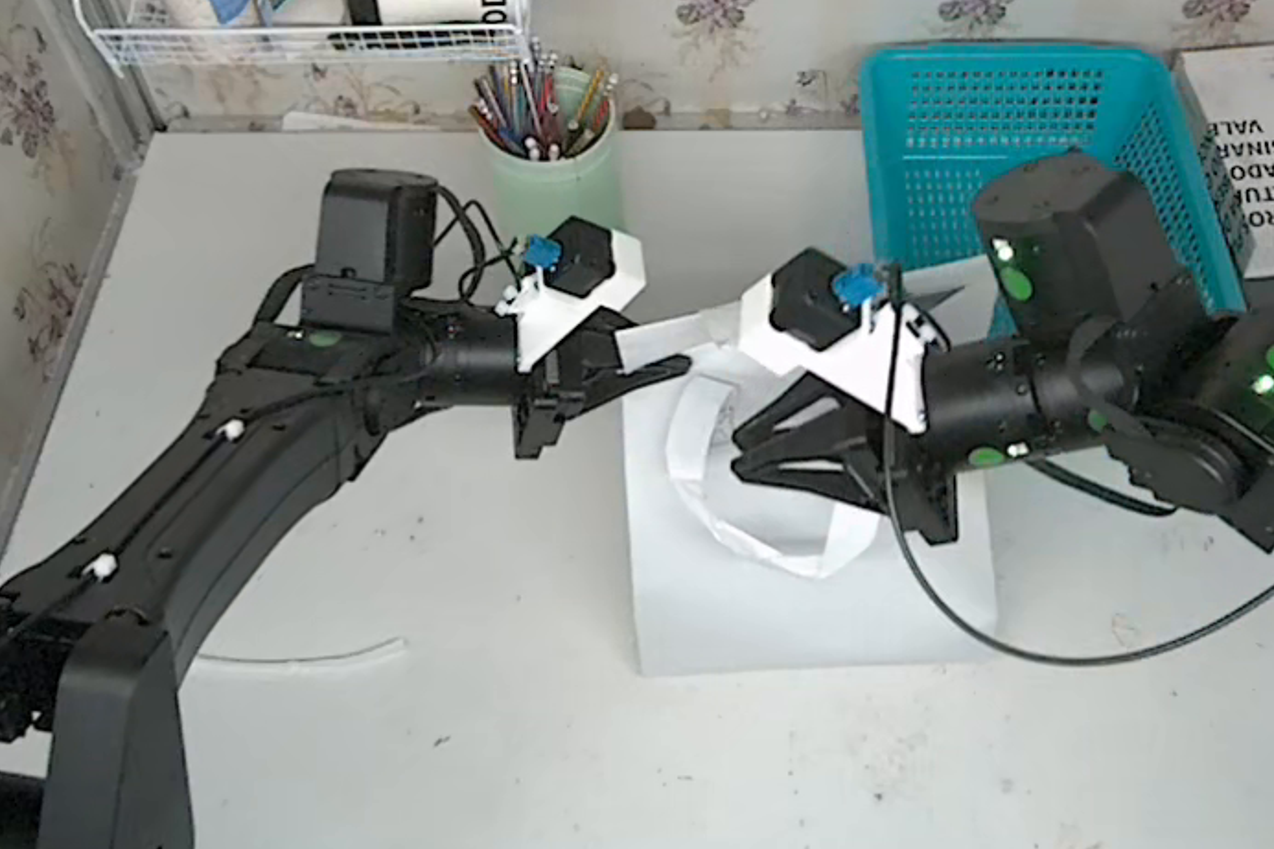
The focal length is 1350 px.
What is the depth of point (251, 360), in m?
0.64
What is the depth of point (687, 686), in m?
0.90
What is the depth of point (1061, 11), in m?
1.20
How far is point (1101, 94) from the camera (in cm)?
116.4
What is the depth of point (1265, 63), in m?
1.17
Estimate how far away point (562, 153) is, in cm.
99.4
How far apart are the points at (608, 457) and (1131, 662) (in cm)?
39.1
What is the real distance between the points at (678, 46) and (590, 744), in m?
0.61
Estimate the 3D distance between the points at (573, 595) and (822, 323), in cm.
46.3
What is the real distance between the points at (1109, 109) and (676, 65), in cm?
38.5
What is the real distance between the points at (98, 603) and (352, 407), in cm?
16.9
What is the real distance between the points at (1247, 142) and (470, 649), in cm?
72.4
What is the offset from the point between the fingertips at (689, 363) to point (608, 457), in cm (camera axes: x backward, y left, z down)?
-0.6, 4.8, 5.6
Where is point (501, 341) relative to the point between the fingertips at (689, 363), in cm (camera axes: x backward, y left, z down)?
6.1, 10.0, -1.7
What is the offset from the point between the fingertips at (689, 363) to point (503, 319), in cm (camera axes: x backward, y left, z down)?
6.4, 9.8, -3.0
